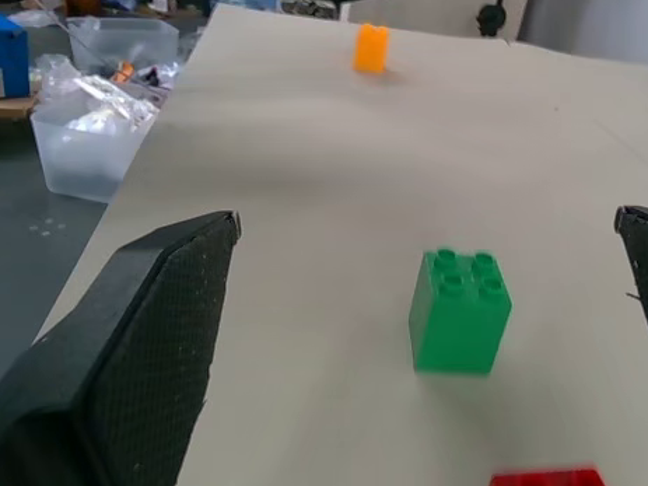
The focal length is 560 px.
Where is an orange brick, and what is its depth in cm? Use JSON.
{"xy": [371, 46], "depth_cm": 56.8}
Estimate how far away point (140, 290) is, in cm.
6.8
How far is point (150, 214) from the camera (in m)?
0.286
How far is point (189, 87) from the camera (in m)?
0.442
